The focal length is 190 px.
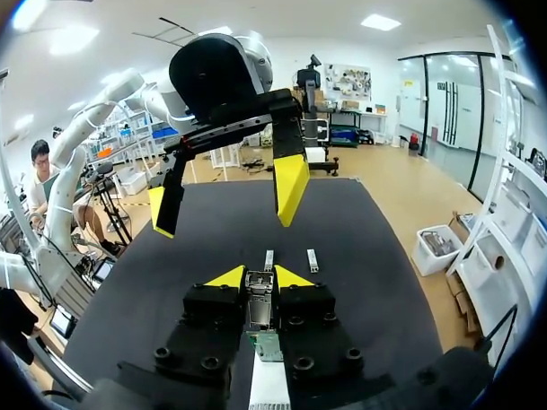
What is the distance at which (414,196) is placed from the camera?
5.799 feet

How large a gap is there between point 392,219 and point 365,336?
1620 mm

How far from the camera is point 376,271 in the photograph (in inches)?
12.13

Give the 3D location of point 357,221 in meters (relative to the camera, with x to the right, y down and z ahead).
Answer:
(0.211, 0.041, 0.441)

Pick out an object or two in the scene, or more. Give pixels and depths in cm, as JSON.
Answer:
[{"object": "small silver optical module", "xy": [269, 258], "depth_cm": 35.8}]

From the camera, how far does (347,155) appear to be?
9.528 feet

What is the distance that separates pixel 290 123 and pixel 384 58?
4575 millimetres

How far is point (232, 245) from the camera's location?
402mm

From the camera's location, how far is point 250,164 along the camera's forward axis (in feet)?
9.238

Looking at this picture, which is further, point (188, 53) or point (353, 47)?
point (353, 47)

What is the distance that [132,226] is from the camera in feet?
5.523

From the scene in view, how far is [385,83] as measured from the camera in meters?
2.887

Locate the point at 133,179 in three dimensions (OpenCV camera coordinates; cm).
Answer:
(-218.7, -37.9, 236.1)

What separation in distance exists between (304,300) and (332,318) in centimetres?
1.5

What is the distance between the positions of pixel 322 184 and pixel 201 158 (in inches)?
123.19

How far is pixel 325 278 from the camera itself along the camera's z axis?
1.030 feet

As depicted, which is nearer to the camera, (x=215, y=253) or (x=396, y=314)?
(x=396, y=314)

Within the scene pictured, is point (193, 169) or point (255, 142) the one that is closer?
point (193, 169)
